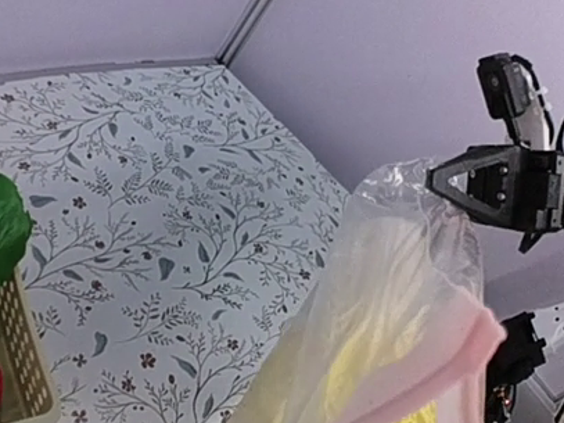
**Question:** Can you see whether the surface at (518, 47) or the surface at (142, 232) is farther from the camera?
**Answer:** the surface at (518, 47)

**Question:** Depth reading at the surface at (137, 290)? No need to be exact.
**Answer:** 48 cm

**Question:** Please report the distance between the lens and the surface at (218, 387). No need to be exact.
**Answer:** 45 cm

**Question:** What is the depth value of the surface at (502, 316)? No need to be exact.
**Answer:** 86 cm

